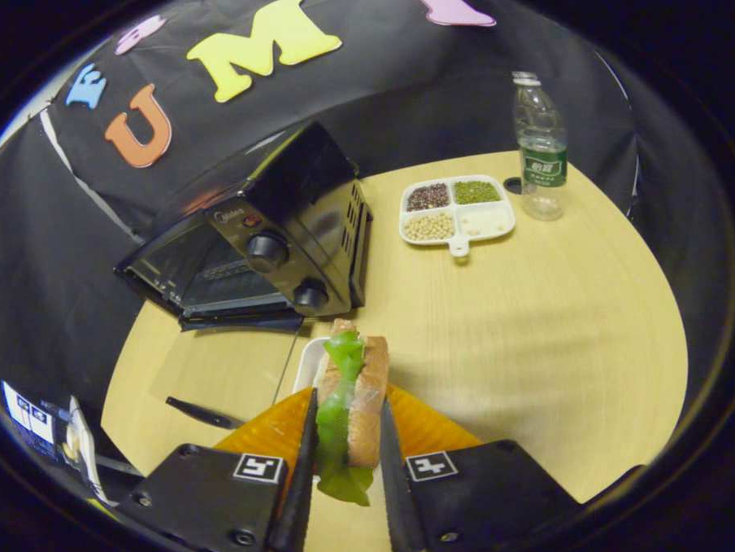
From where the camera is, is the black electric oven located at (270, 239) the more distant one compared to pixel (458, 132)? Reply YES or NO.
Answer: NO
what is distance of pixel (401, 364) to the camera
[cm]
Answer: approximately 24.1 centimetres
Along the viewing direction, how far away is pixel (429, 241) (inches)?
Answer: approximately 12.7 inches
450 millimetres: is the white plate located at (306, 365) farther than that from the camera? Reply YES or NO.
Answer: NO
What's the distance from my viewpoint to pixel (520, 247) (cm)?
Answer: approximately 27.4 centimetres
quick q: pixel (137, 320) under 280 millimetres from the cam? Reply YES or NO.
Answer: NO
